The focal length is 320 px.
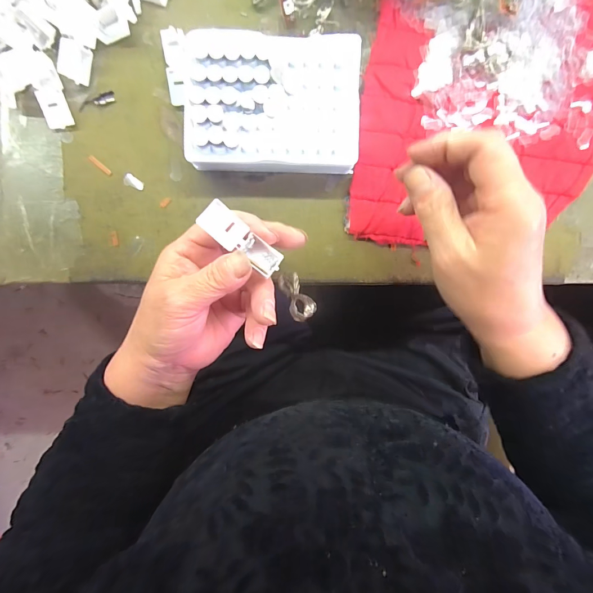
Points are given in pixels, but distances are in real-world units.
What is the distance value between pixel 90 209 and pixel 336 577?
309mm

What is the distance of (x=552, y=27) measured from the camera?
267mm

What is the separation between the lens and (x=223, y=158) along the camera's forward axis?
9.82 inches

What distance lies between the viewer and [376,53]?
0.27m

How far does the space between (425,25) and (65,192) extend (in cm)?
33.2

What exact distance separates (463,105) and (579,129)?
100mm

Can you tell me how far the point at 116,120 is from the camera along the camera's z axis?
27.6cm

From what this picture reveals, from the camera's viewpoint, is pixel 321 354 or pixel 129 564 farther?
pixel 321 354

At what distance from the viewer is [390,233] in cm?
27.4

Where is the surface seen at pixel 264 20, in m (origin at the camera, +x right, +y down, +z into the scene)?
(-0.027, -0.234, 0.273)

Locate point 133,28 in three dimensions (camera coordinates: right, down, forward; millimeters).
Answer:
(-136, -222, 268)

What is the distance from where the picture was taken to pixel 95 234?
27.7 cm

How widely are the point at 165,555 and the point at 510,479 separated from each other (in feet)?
0.60

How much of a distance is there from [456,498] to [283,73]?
297 mm

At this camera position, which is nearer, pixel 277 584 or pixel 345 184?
pixel 277 584

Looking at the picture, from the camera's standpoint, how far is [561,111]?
27.1cm

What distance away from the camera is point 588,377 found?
0.20m

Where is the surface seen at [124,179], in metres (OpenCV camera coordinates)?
(-0.148, -0.101, 0.277)

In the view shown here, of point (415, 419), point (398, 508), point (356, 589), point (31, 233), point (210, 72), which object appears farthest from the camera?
point (31, 233)

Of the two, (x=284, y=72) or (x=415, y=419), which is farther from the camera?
(x=284, y=72)

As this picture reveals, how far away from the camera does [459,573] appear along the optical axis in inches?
5.68

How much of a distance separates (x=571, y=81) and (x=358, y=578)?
1.273 feet

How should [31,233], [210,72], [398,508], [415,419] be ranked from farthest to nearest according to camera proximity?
[31,233]
[210,72]
[415,419]
[398,508]
